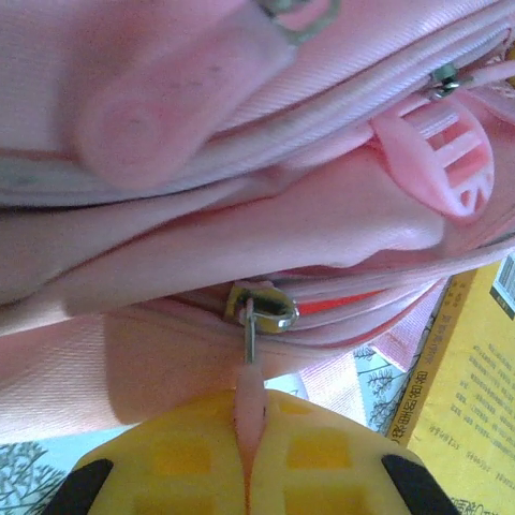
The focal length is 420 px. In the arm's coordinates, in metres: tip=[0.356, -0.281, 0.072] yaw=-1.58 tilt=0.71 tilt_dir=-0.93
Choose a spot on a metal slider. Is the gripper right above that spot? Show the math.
Metal slider: pixel (262, 309)
Where the gripper would land: (213, 392)
Gap right in the picture: about 0.009 m
Gap up in the picture: about 0.021 m
Picture right, in the arm's axes = (cos(yaw), sin(yaw)) = (cos(-1.58), sin(-1.58)) = (-0.009, -1.000)
Picture up, in the arm's axes = (-sin(yaw), cos(yaw)) = (1.000, -0.009)
Move = gap right * picture right + gap up * picture up = 0.009 * (-0.009, -1.000) + 0.021 * (1.000, -0.009) = (0.021, -0.009) m
Target = tip + move = (0.356, -0.281) + (0.021, -0.009) = (0.377, -0.290) m
Length of the move = sqrt(0.021^2 + (-0.009)^2) = 0.023 m
Lined up (within 0.02 m)? 0.023 >= 0.02, so no
